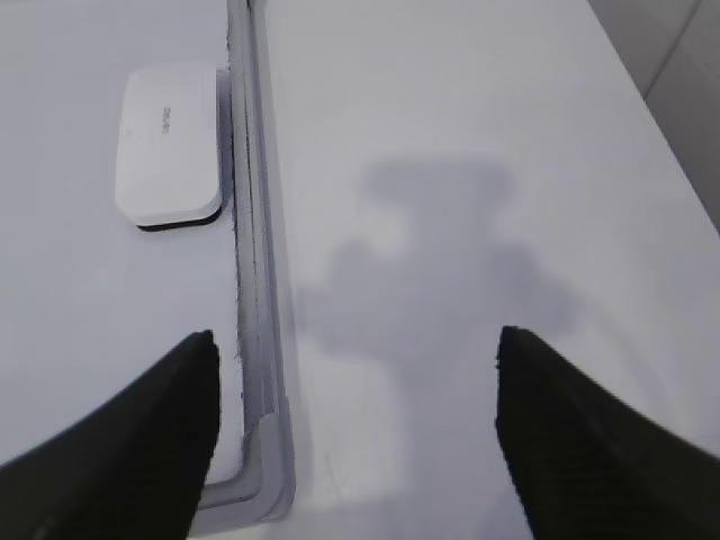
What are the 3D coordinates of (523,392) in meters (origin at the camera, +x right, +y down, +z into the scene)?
(0.030, 0.027, 0.104)

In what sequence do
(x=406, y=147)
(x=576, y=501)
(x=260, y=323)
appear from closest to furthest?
(x=576, y=501)
(x=260, y=323)
(x=406, y=147)

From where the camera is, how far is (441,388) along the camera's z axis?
31.5 centimetres

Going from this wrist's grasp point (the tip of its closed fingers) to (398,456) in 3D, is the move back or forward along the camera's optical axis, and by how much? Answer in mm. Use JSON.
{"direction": "forward", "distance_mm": 175}

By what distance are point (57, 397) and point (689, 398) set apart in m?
0.348

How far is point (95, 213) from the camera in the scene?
365mm

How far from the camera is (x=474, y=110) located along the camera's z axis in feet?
1.404

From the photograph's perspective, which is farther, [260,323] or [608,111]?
[608,111]

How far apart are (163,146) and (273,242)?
0.092 metres

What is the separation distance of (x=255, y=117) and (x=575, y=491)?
1.223ft

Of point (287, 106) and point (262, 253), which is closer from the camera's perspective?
point (262, 253)

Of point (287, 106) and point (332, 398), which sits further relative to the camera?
point (287, 106)

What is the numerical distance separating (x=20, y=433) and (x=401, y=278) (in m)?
0.227

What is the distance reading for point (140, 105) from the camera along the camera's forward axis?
37.2 centimetres

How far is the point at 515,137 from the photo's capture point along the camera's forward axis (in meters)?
0.413

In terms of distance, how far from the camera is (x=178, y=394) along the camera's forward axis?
0.094 meters

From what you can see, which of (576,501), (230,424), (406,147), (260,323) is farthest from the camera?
(406,147)

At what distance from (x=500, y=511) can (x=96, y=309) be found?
0.251m

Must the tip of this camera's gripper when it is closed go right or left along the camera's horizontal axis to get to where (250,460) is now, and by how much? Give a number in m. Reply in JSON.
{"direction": "left", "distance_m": 0.055}

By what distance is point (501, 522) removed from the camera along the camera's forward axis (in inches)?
10.97

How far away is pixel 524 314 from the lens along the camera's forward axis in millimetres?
339

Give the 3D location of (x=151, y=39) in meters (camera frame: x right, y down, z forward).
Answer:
(-0.177, -0.175, 0.465)

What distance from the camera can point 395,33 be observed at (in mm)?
476

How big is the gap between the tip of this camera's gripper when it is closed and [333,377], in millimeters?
204

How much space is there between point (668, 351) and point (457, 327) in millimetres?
122

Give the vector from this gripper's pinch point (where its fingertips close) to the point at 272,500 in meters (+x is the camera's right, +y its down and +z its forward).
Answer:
(-0.042, 0.095, 0.146)

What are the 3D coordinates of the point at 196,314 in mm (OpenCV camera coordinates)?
(-98, 38, 325)
